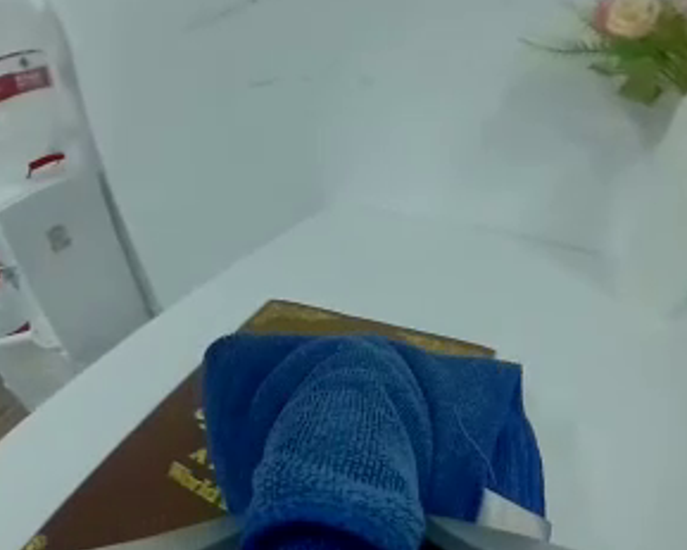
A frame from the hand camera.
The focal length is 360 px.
Prompt: please estimate depth for the blue cloth at (348, 458)
Give it in m. No need to be exact.
Response: Roughly 0.08m

Prompt: please estimate depth for the spot at pixel (131, 477)
Give it in m. No need to be exact.
Response: Roughly 0.13m

Prompt: please estimate depth for the spot at pixel (120, 401)
Give it in m. No need to be exact.
Response: Roughly 0.23m

